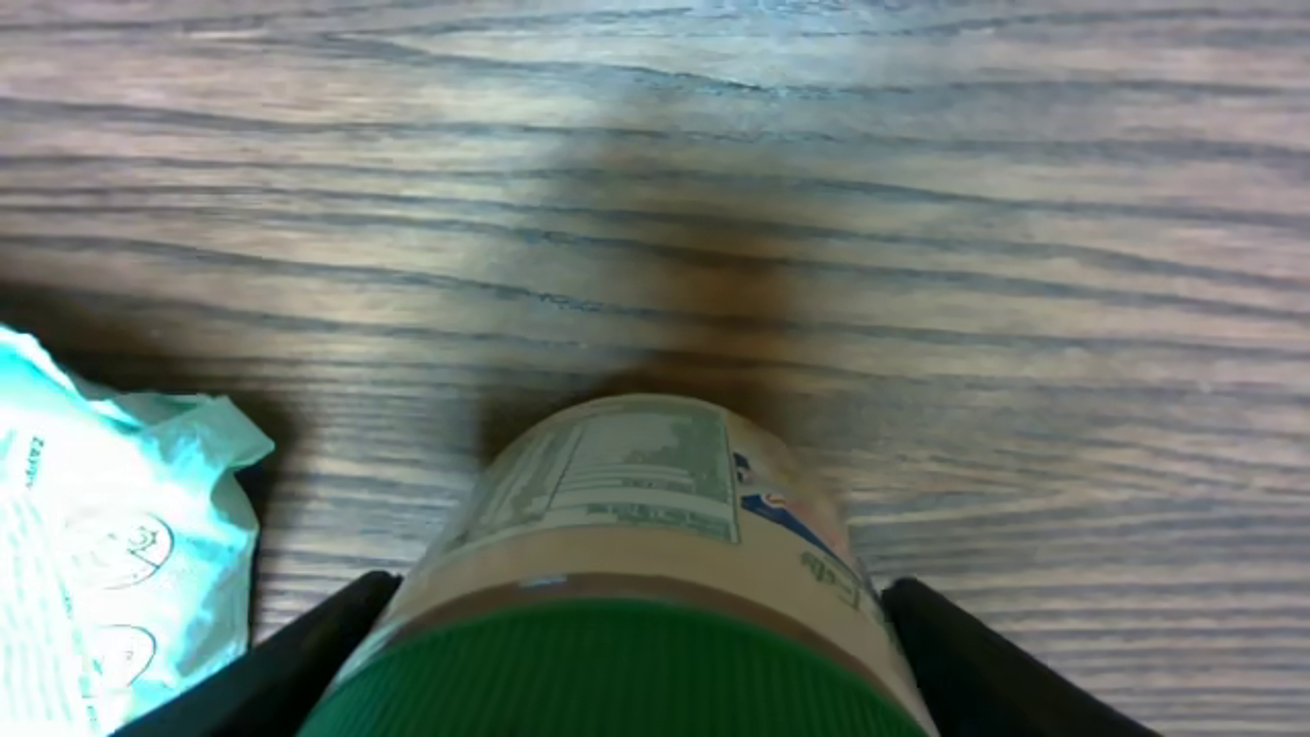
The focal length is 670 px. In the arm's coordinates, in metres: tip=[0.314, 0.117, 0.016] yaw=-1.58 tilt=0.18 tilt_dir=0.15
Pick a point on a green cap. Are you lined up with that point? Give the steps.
Green cap: pixel (580, 666)
Where the gripper would land: (652, 522)
Error right in the image ≈ -0.005 m
Error up in the image ≈ 0.019 m (measured parallel to the ground, though from here the point appears below the landing spot)
Image right, in the arm's axes = (cos(yaw), sin(yaw)) = (cos(-1.58), sin(-1.58)) = (-0.009, -1.000)
Image up, in the arm's axes = (-sin(yaw), cos(yaw)) = (1.000, -0.009)
Move = error right · image right + error up · image up = -0.005 · (-0.009, -1.000) + 0.019 · (1.000, -0.009) = (0.019, 0.005) m
Goal = tip + move = (0.314, 0.117) + (0.019, 0.005) = (0.333, 0.122) m
Distance to move = √(0.019² + 0.005²) = 0.01965 m
Lined up (within 0.02 m)? 0.01965 < 0.02, so yes
